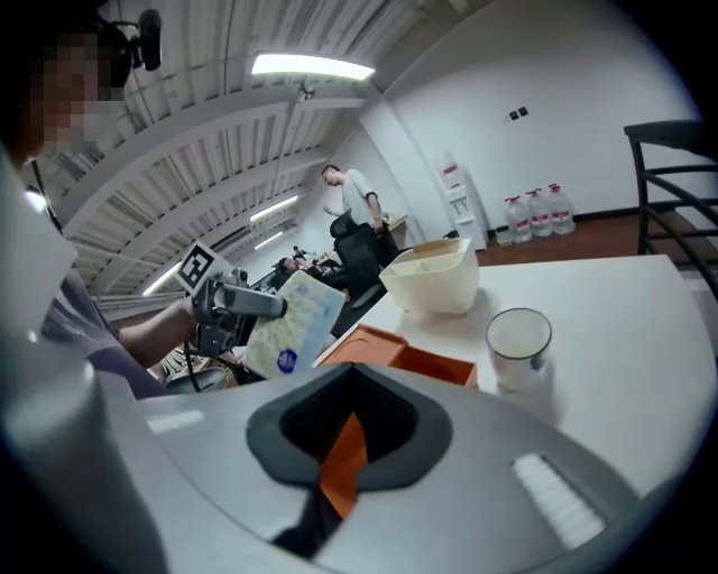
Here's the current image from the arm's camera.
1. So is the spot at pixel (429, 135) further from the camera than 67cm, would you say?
yes
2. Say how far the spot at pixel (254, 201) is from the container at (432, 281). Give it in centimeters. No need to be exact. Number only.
433
